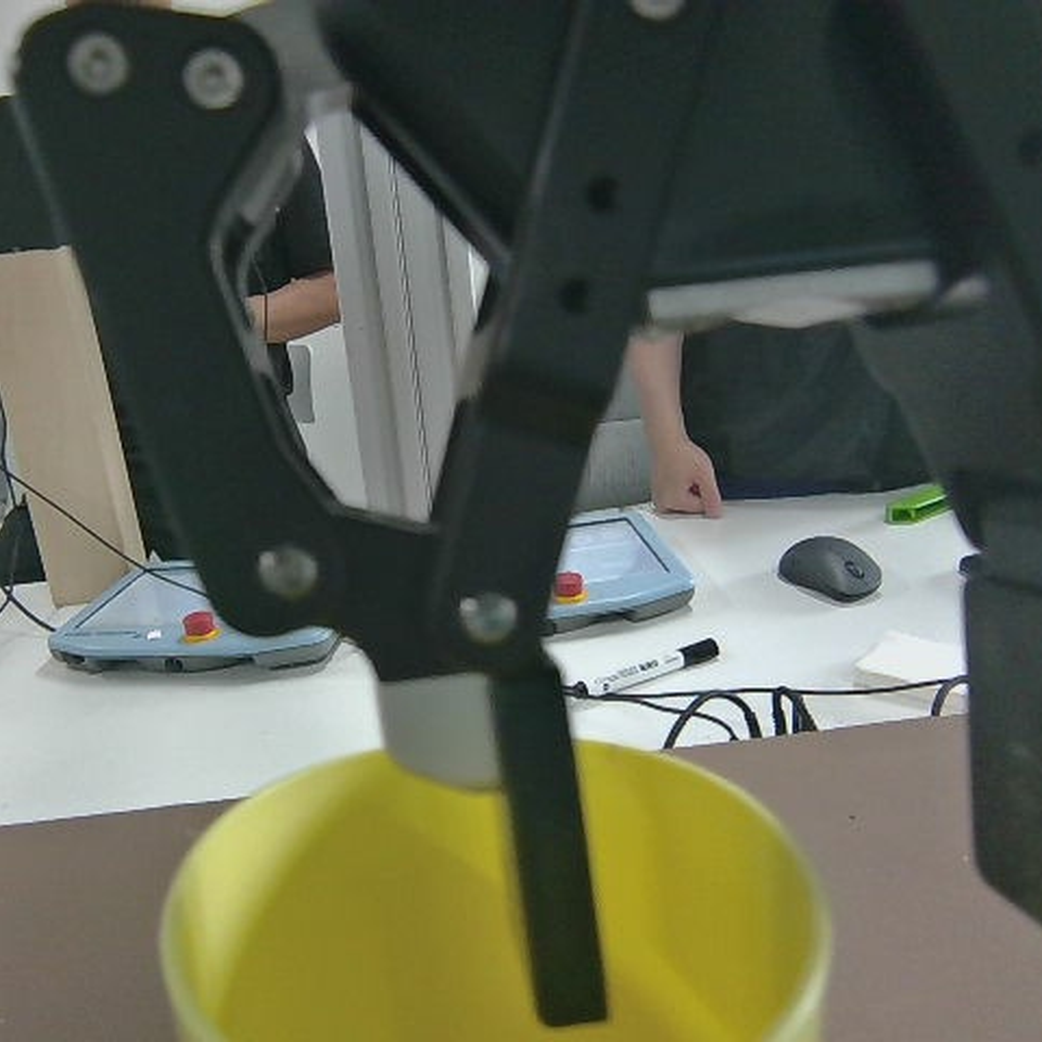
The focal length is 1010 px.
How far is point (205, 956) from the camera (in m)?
0.124
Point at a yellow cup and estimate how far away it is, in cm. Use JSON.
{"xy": [344, 906], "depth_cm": 14.2}
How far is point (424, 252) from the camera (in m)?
0.452
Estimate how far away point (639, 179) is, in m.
0.097
